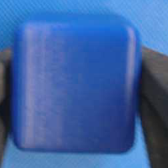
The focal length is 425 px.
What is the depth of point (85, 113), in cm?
12.7
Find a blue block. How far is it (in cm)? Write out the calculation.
Location: (74, 82)
Edge pixels: (11, 81), (138, 84)
Span in the image = √((138 − 11)² + (84 − 81)²) = 127 px
True span ≈ 3.8 cm
Depth = focal length × true span ÷ span in the image = 425 × 3.8 ÷ 127 = 12.7 cm
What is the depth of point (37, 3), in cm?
15.9
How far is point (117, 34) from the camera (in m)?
0.125
